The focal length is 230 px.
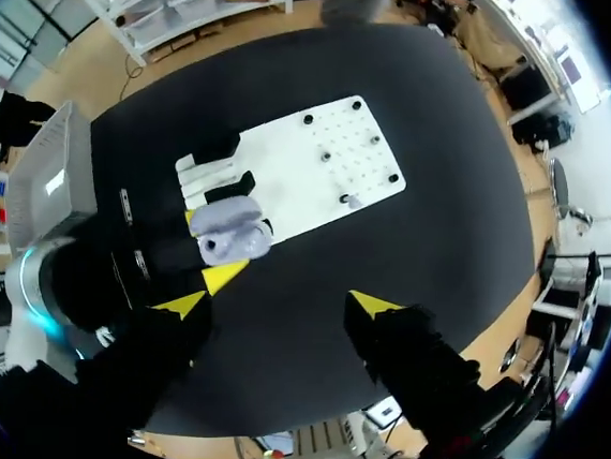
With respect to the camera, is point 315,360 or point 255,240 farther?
point 315,360

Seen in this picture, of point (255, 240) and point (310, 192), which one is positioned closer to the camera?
point (255, 240)

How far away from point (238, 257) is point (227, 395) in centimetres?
28.7

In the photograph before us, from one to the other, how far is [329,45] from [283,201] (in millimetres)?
300

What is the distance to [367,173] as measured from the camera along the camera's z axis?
0.972ft

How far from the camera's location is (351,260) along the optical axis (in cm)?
29.7

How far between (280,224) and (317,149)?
0.112 meters

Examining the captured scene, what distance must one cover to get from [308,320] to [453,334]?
27.4 centimetres

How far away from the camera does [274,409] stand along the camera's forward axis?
280 millimetres

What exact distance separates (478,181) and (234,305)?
0.457m

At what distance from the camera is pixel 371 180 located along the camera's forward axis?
29.6cm

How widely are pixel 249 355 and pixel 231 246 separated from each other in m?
0.219

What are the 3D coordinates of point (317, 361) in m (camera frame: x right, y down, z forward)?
(0.021, 0.192, 0.289)

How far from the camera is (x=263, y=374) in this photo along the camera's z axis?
280mm

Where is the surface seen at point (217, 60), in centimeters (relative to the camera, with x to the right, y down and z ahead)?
(-14.6, -29.0, 28.7)

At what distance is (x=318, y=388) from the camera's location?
0.945ft

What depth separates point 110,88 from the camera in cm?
93.7

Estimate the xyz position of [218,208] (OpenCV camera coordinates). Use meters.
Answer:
(-0.053, -0.012, 0.130)

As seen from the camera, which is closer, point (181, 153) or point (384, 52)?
point (181, 153)

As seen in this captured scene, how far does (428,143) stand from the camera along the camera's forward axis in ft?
1.032

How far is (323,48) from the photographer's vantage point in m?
0.304
